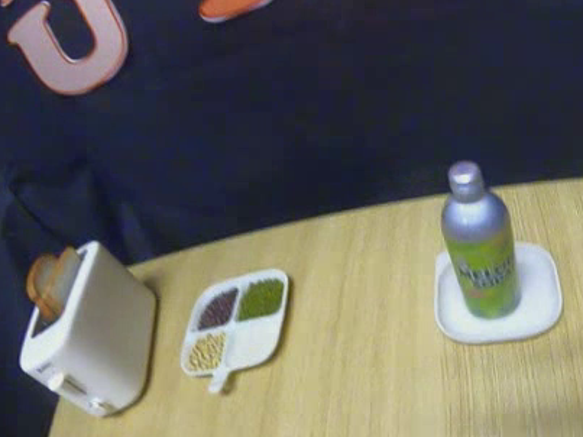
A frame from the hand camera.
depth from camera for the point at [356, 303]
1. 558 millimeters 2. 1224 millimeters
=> 1
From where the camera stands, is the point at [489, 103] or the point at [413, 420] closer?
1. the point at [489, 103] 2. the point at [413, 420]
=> 2
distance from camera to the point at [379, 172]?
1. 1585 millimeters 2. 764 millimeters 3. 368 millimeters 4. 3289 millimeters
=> 2
